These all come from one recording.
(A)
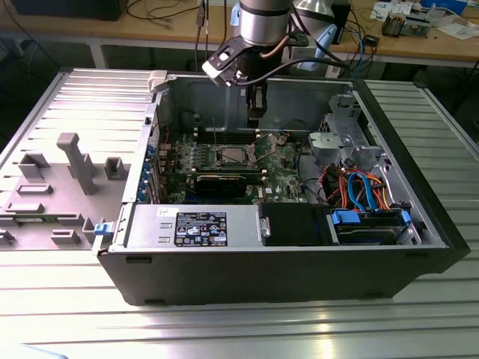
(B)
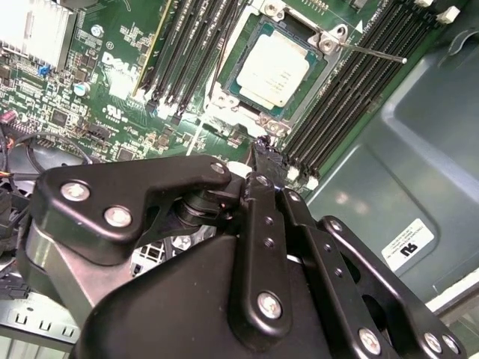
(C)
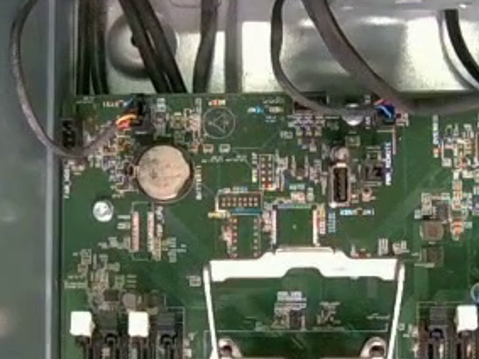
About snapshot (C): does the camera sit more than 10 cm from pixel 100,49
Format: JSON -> {"result": true}
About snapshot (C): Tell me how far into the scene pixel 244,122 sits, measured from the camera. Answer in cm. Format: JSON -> {"result_cm": 25.4}
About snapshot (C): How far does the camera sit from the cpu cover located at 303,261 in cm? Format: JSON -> {"result_cm": 24.5}
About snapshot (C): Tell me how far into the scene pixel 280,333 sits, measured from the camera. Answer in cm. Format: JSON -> {"result_cm": 24.8}
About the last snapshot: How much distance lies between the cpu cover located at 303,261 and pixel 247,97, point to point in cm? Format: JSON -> {"result_cm": 6.5}
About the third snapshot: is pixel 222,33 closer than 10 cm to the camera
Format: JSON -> {"result": false}
